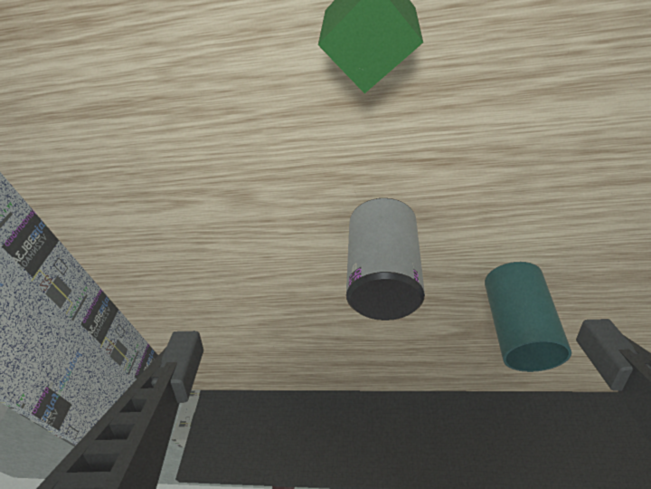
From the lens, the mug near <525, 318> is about 44.9 centimeters away.
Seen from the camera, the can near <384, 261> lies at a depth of 37.8 centimeters.
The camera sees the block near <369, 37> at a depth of 26.4 centimeters.
